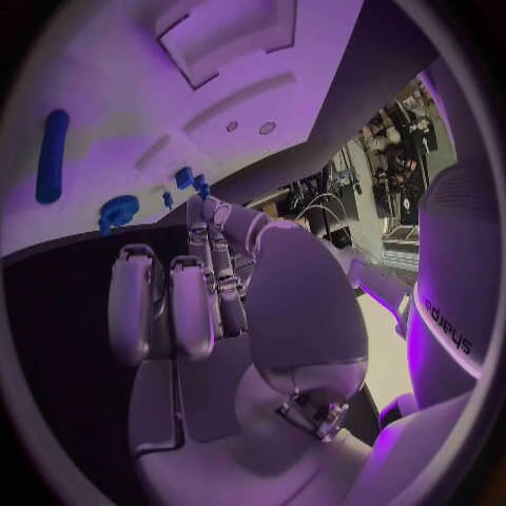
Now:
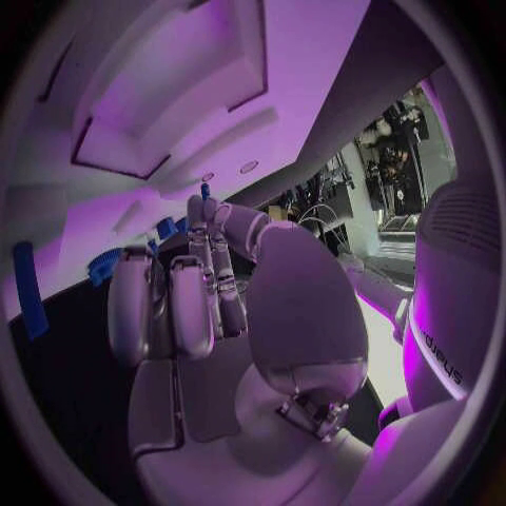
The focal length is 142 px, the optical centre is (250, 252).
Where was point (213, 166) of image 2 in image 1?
[238, 115]
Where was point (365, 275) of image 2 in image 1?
[369, 268]
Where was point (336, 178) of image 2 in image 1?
[344, 180]
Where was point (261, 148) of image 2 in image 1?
[280, 111]
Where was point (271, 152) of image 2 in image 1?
[287, 119]
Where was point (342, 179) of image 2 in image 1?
[349, 182]
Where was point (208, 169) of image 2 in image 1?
[233, 117]
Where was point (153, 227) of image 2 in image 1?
[172, 176]
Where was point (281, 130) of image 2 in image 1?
[298, 97]
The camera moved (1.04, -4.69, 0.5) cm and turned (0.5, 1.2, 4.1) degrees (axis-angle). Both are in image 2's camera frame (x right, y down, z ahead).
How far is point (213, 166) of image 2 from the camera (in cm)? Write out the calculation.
Match in image 1: (238, 115)
Lens distortion: too large to triangulate
Depth by eye ≈ 11.0 cm
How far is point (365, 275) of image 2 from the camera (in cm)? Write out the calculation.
Match in image 1: (369, 268)
Lens distortion: too large to triangulate
Depth by eye ≈ 40.6 cm
